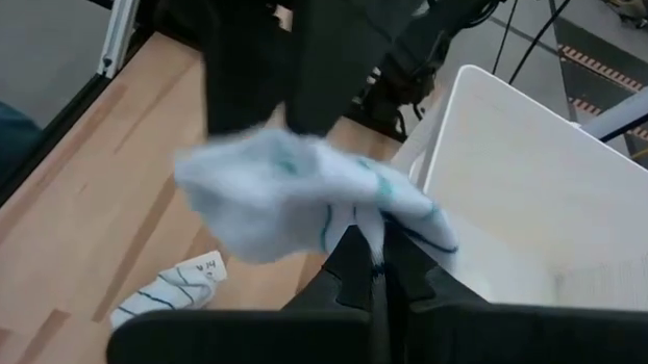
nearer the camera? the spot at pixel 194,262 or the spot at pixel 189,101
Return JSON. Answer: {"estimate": "spot at pixel 194,262"}
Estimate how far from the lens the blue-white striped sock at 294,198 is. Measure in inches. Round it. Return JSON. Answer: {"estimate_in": 4}
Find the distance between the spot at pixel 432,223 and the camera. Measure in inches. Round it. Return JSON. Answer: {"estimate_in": 4}
